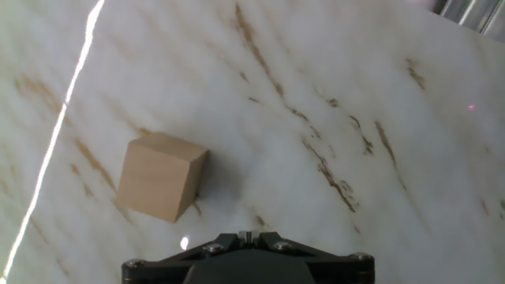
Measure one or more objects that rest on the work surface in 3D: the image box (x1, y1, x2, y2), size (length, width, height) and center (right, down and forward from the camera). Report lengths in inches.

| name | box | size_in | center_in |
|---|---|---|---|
| brown cardboard box | [116, 133, 208, 222] | [2.4, 2.3, 2.2] | [-3.1, 1.1, 12.9] |

